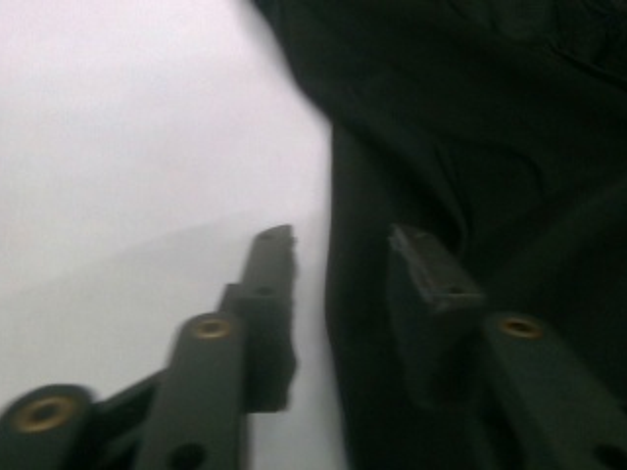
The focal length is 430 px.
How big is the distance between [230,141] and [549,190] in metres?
0.13

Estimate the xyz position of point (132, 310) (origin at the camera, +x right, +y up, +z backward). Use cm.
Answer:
(-4.8, -2.0, -11.0)

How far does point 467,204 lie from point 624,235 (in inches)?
2.95

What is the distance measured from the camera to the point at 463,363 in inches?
2.89

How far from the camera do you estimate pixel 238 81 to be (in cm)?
15.6

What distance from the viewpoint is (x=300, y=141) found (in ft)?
0.50

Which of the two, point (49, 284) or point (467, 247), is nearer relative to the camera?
point (49, 284)

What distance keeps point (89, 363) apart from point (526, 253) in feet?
0.46

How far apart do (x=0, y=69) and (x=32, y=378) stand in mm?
96

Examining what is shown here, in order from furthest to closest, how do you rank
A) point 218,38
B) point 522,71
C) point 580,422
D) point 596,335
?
point 522,71, point 218,38, point 596,335, point 580,422

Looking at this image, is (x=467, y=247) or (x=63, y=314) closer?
(x=63, y=314)

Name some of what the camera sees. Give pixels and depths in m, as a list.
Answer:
- black shorts (520, 147): 0.181 m

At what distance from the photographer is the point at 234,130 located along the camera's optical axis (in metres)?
0.15

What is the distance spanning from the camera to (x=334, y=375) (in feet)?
0.32

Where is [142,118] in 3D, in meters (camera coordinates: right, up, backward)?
(-0.056, 0.038, -0.136)

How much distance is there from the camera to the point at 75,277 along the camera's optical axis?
109 millimetres

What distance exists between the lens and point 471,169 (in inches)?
6.56

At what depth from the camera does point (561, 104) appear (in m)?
0.20
